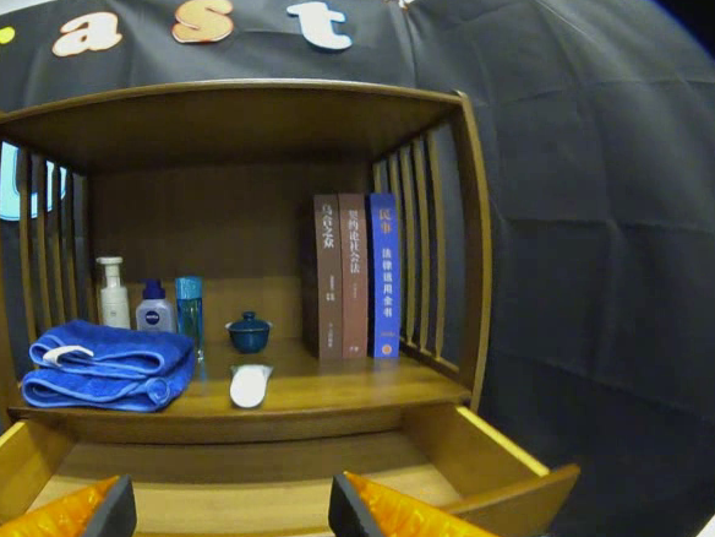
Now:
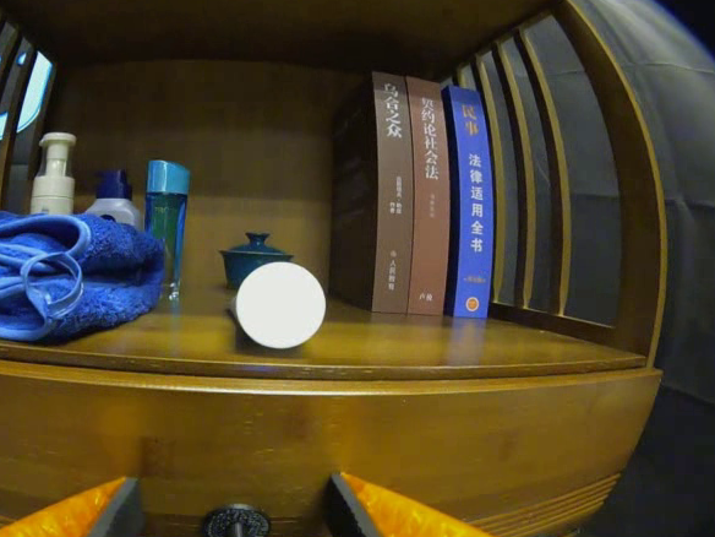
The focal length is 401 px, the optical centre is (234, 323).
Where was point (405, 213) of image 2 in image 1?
[337, 299]
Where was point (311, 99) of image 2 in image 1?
[279, 193]
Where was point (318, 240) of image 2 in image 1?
[293, 301]
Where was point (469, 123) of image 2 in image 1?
[384, 223]
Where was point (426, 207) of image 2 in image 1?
[351, 293]
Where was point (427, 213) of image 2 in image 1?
[352, 297]
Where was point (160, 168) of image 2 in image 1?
[184, 283]
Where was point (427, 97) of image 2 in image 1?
[353, 209]
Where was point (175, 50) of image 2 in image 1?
[173, 165]
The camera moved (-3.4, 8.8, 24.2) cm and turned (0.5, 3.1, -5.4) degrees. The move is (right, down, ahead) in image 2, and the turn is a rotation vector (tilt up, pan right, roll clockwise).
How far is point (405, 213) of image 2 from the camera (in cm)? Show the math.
Same point in image 1: (337, 299)
Lens distortion: too large to triangulate
Depth: about 32.3 cm
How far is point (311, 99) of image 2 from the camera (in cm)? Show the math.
Same point in image 1: (279, 193)
Lens distortion: too large to triangulate
Depth: about 45.3 cm
